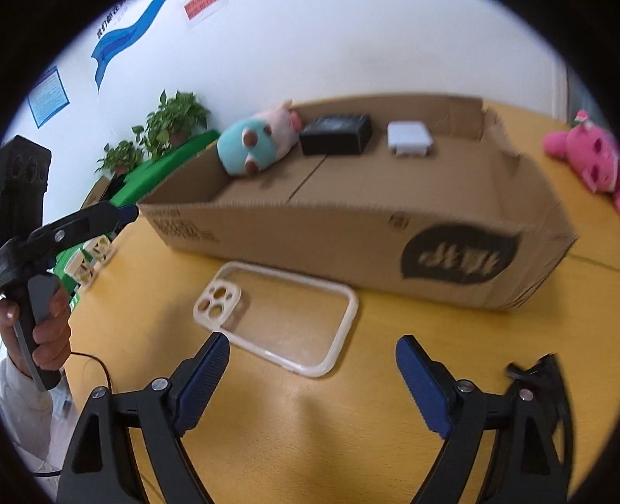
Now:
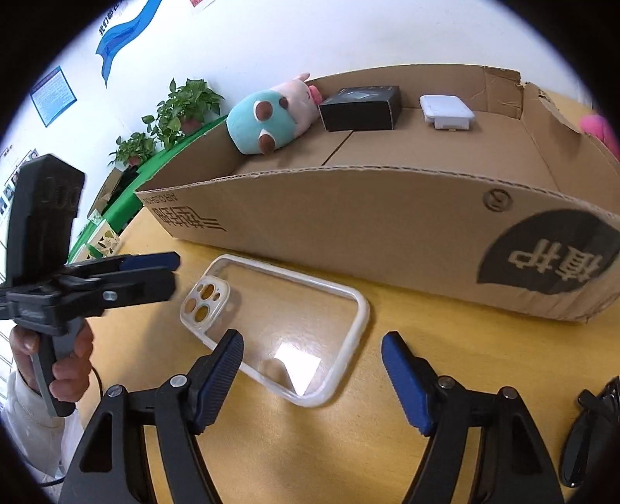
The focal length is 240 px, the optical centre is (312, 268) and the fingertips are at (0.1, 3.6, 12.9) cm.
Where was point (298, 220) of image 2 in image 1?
[274, 237]
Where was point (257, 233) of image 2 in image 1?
[248, 246]
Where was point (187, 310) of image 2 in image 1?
[200, 309]
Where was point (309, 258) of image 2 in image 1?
[297, 265]
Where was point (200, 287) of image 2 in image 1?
[211, 289]
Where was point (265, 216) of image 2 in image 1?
[251, 233]
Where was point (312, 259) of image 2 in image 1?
[300, 266]
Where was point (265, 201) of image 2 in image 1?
[251, 223]
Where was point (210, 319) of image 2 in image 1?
[225, 315]
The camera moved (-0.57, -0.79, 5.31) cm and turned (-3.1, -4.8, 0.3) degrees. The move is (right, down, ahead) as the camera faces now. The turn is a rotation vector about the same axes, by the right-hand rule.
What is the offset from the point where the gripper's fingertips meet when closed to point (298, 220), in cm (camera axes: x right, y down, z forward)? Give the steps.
Same point in image 1: (274, 237)
Lens distortion: small
Without the rotation = (274, 237) rotated by (3.1, 4.8, -0.3) degrees = (294, 224)
Disparity in x = 294 − 298 = -4 px, too small to triangulate
Depth ≈ 11.9 cm
Right of the camera = (x − centre x) × depth ÷ focal length = (298 − 312) × 11.9 ÷ 240 = -0.7 cm
Down from the camera = (y − centre y) × depth ÷ focal length = (220 − 268) × 11.9 ÷ 240 = -2.4 cm
From the fingertips = (right, down, depth) − fingertips = (-0.7, -2.4, 11.9) − (0.1, 3.6, 12.9) = (-0.8, -6.0, -1.0) cm
If I closed now, would that point be between the fingertips? no
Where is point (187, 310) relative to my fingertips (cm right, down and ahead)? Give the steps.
Same point in image 1: (200, 309)
Lens distortion: too large to triangulate
Depth ≈ 18.8 cm
Right of the camera ≈ -11.0 cm
Down from the camera ≈ 3.8 cm
From the fingertips = (right, down, depth) − fingertips = (-11.0, 3.8, 18.8) − (0.1, 3.6, 12.9) = (-11.1, 0.2, 5.9) cm
If I closed now, would that point be between the fingertips? no
